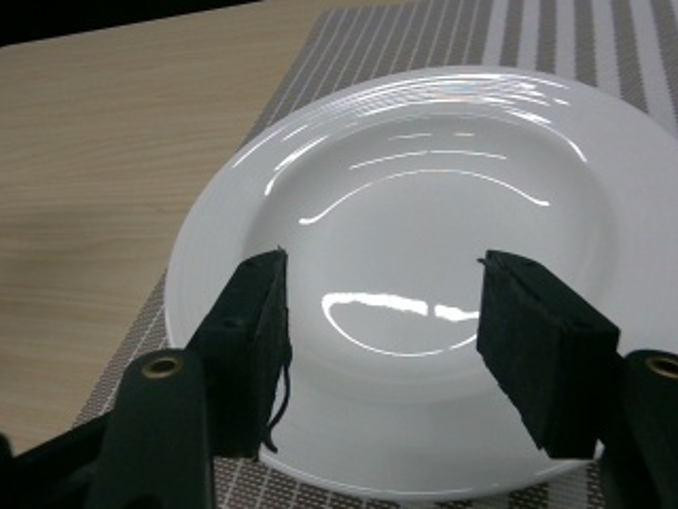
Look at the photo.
> Tell me the distance between the camera and the plate at (448, 244). (in cm) Leave out the unit.
21.4
> Tell me the distance between the camera and pixel (287, 393). (in cm) Leave out the unit.
15.9
> Tell me the distance between the camera and pixel (344, 221). (in cm) Leave out the unit.
23.6
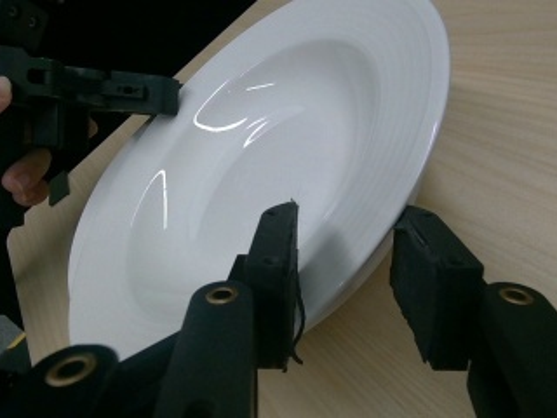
> Tell me the distance between the camera and pixel (324, 98). (in cm) Leave out the unit.
20.1
> Tell me the distance between the camera and the top plate at (277, 114). (in cm) Leave out the unit.
22.5
> Tell me the distance between the camera and pixel (65, 342). (in cm) Leave out the unit.
25.4
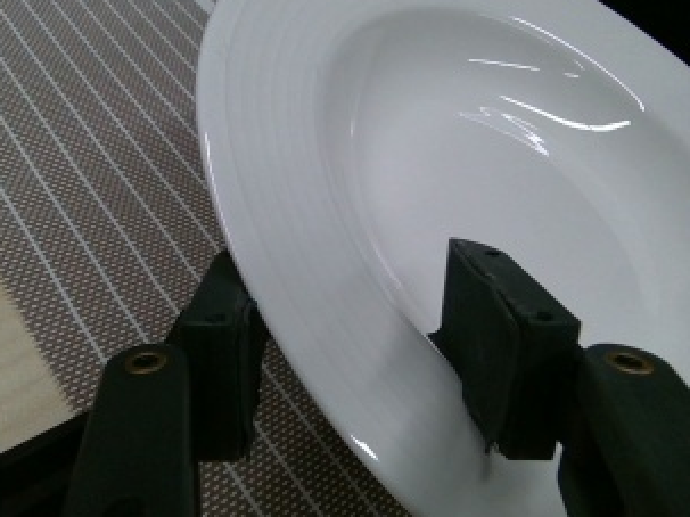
> Tell me the distance between the camera and pixel (288, 146). (in cm) Leave out the unit.
9.8
> Tell me the distance between the camera and the placemat at (62, 156). (in cm) Leave out the unit.
17.6
> Tell me the distance between the camera and the plate at (470, 130). (in cm) Leave out the unit.
18.4
